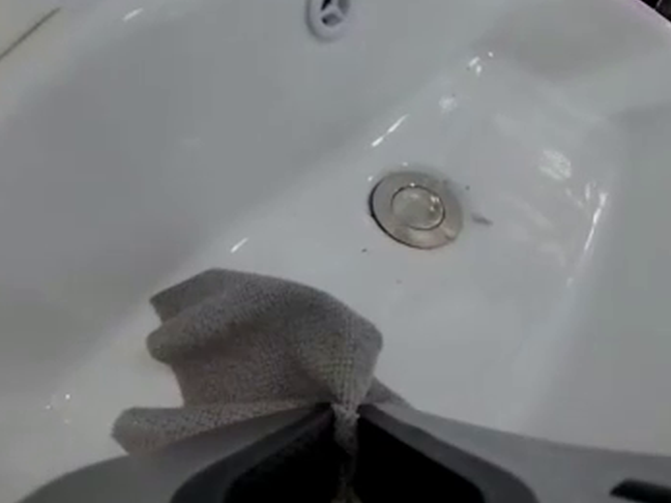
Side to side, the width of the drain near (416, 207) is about 6 cm.
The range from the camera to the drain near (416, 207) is 18 cm.
